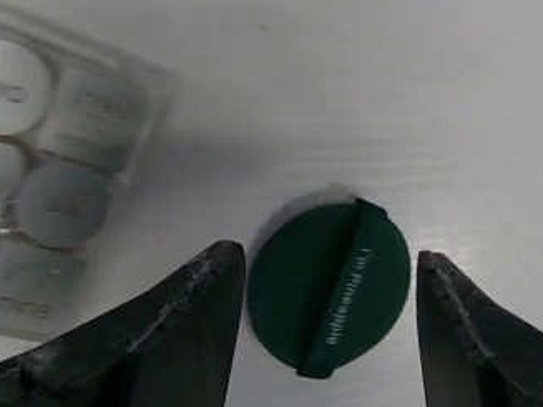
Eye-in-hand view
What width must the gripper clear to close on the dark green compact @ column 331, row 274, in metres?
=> 0.05 metres
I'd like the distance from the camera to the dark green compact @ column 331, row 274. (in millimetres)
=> 190 millimetres
